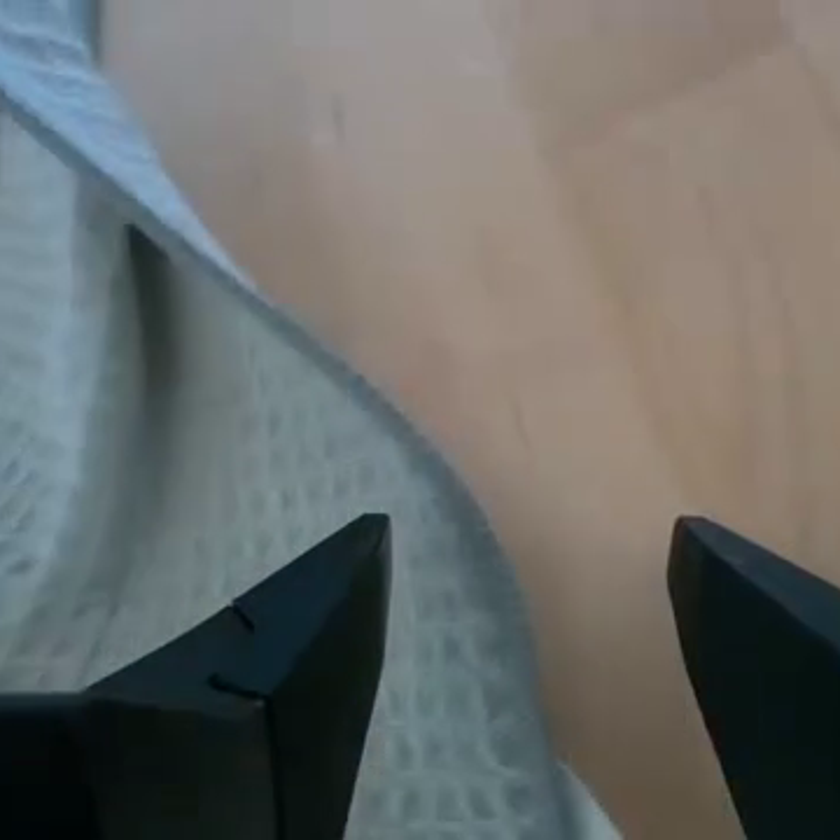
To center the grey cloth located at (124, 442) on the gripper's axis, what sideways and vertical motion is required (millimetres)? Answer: 77 left; 2 up
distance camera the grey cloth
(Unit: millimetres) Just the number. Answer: 148
